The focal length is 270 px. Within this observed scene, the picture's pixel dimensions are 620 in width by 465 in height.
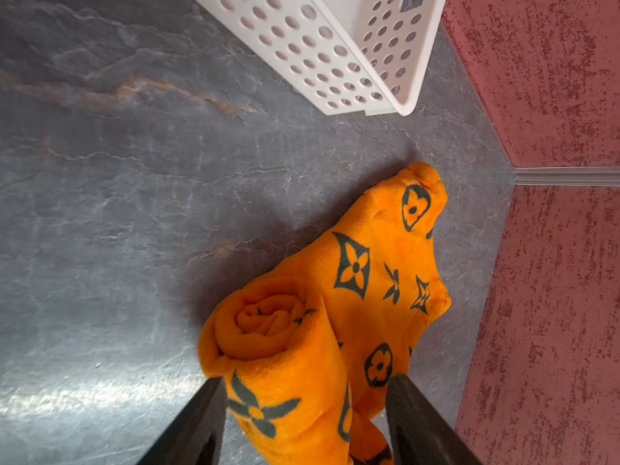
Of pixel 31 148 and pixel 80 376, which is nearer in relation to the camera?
pixel 31 148

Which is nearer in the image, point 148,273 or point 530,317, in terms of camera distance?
point 148,273

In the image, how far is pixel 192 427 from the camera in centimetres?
7.0

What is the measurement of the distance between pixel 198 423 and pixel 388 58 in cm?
26.5

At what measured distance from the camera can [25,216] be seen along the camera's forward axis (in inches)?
5.51

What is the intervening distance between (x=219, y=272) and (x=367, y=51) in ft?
0.732

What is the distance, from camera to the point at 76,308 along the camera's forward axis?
6.26 inches

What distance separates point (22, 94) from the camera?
0.437 ft

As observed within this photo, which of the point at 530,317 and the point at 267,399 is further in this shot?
the point at 530,317

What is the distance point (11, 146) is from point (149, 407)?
17.0cm

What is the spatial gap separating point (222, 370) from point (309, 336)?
53 millimetres

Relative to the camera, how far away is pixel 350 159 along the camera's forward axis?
295 millimetres

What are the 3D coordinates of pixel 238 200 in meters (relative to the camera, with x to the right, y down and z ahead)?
(-0.057, -0.023, 0.217)

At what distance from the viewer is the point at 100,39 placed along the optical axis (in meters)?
0.150

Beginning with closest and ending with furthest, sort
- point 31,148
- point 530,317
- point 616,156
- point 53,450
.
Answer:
point 31,148 < point 53,450 < point 616,156 < point 530,317

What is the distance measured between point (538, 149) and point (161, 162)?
79.6 centimetres

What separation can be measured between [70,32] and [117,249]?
11.1 cm

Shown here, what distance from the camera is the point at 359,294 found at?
0.913ft

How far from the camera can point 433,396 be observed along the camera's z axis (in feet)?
1.806

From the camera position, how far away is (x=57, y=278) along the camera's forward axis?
152mm

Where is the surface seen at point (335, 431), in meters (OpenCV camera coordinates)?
(0.017, 0.125, 0.184)

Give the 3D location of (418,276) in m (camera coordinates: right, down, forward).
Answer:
(0.143, 0.054, 0.364)

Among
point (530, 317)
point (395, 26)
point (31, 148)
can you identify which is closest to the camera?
point (31, 148)
